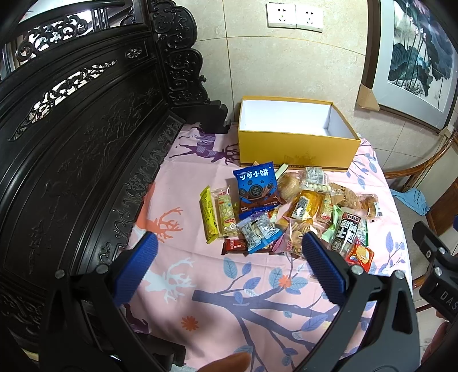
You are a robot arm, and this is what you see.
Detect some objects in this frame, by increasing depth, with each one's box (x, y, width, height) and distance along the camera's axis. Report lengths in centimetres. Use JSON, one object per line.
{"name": "dark red snack packet", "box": [222, 239, 51, 17], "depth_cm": 33.3}
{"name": "yellow snack package", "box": [285, 190, 39, 34], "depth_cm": 34.6}
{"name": "yellow snack package", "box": [200, 186, 19, 58], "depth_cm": 34.9}
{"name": "blue cookie bag", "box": [233, 162, 48, 57], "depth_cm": 36.1}
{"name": "yellow cardboard box", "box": [238, 96, 122, 75], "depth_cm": 57.8}

